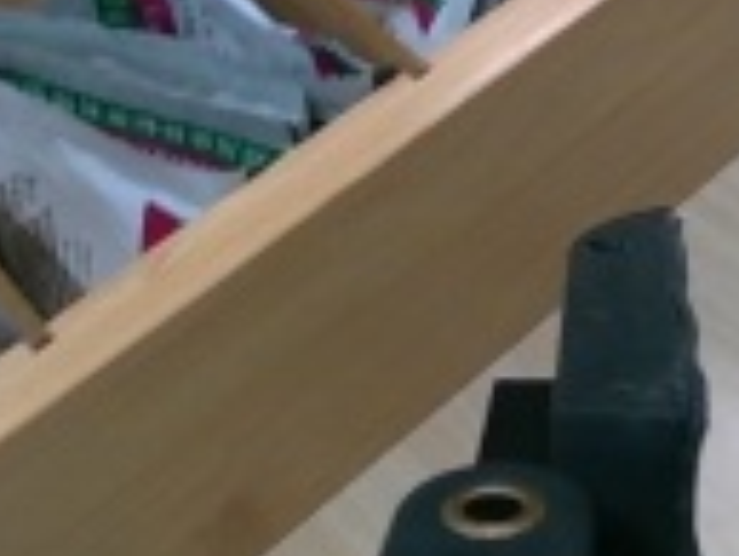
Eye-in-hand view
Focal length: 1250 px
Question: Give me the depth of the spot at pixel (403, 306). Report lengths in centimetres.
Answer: I'd estimate 22.5 cm.

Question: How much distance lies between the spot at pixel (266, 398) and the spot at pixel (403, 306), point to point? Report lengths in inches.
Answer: About 1.1 in apart.

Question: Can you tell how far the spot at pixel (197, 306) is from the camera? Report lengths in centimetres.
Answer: Roughly 19.0 cm from the viewpoint.

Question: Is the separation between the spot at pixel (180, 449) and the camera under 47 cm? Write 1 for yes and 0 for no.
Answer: 1

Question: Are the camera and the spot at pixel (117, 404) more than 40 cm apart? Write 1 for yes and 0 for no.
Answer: 0

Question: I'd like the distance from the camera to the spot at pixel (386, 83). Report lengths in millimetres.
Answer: Approximately 209 mm.

